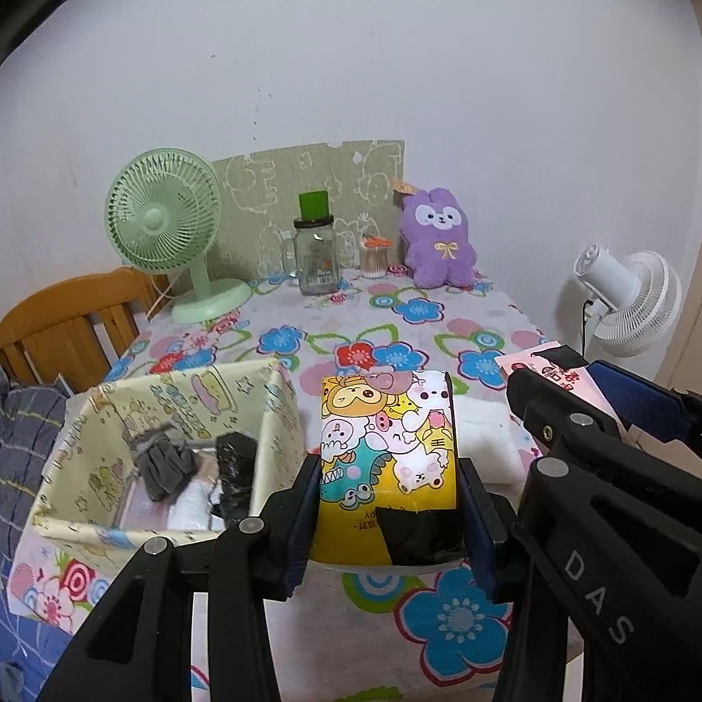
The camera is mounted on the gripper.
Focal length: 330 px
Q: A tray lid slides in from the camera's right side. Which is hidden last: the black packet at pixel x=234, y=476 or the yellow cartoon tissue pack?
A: the black packet
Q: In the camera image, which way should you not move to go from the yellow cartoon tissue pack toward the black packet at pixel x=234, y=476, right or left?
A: right
